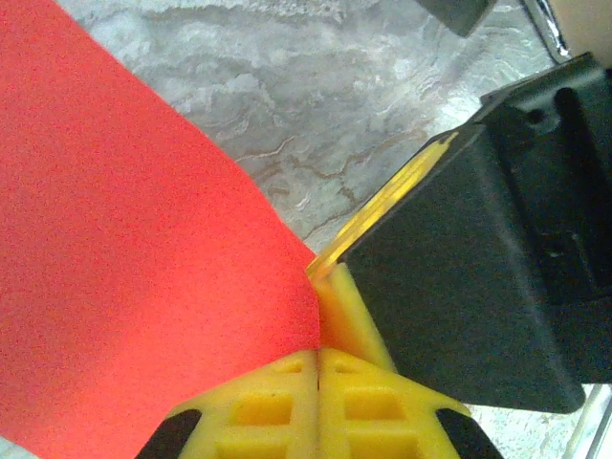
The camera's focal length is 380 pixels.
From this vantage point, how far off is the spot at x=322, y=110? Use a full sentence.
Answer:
Measured from the camera, the spot at x=322, y=110 is 152 mm away.
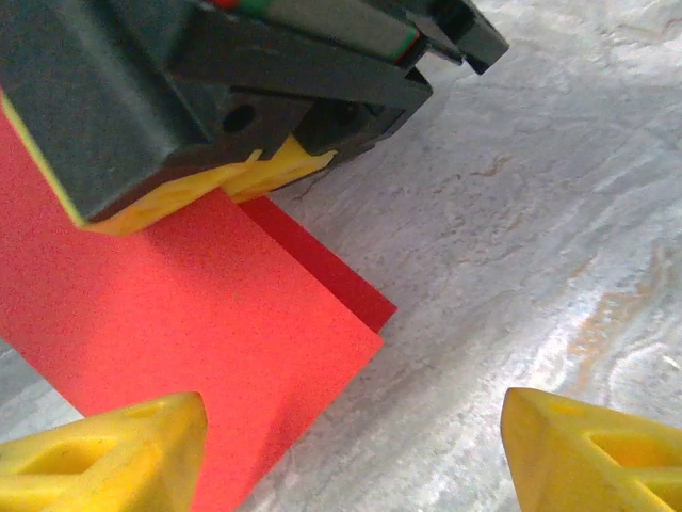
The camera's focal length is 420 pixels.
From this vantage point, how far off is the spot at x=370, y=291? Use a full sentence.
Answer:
Measured from the camera, the spot at x=370, y=291 is 146 mm away.
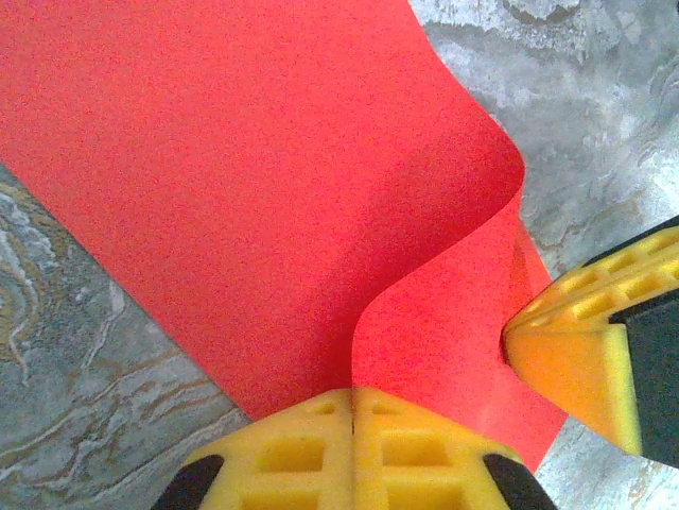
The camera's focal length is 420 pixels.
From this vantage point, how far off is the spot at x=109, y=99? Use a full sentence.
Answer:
Measured from the camera, the spot at x=109, y=99 is 78 mm away.
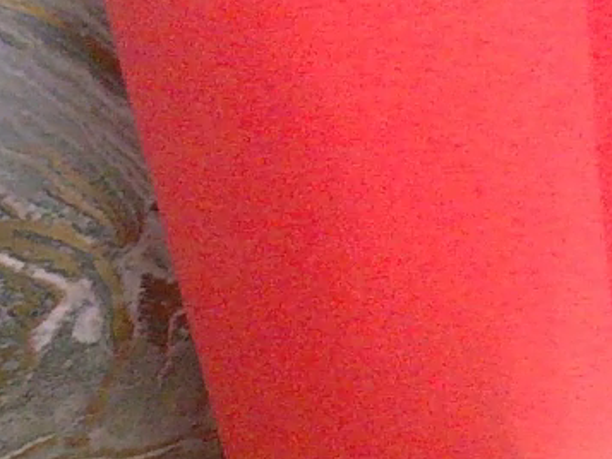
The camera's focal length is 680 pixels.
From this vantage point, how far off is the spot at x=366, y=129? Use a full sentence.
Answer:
Measured from the camera, the spot at x=366, y=129 is 87 mm away.
